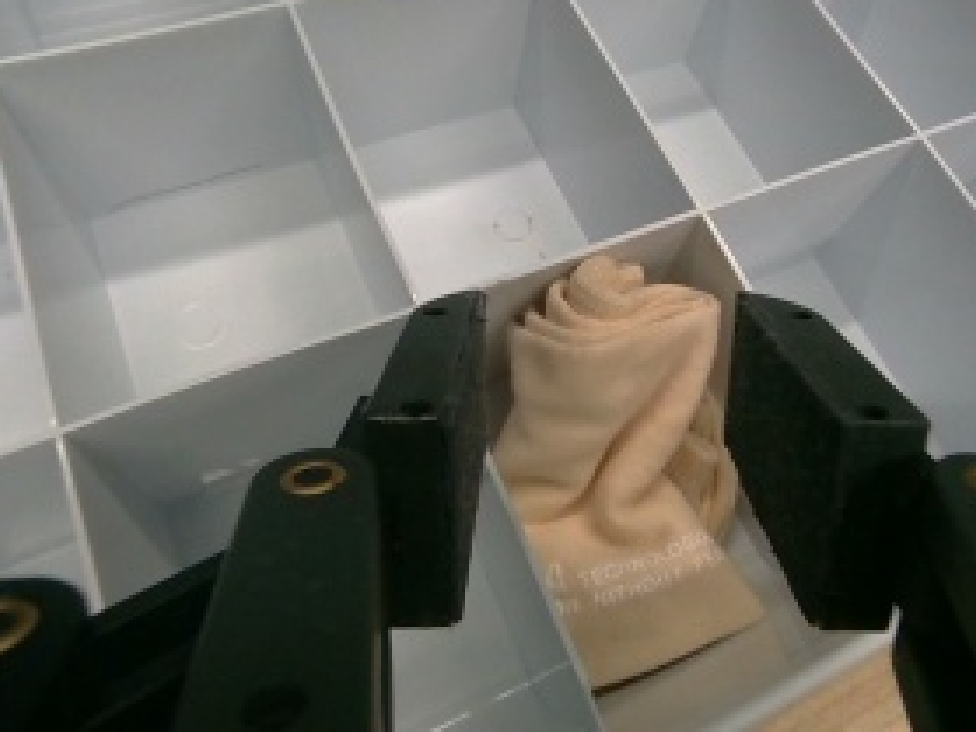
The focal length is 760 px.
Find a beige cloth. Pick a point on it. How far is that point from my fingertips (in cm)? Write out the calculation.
Where the fingertips would meet: at (600, 363), depth ≈ 11.4 cm
Beige cloth: at (613, 464), depth ≈ 15.1 cm
Forward = object depth - fingertip depth = 15.1 - 11.4 = 3.7 cm
Right of the fingertips ≈ 0.6 cm
Down from the fingertips ≈ 2.2 cm
Straight-line distance = √(forward² + right² + down²) = √(3.7² + 0.6² + 2.2²) = 4.3 cm
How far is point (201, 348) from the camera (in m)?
0.18
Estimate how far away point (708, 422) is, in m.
0.17
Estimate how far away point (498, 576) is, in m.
0.15
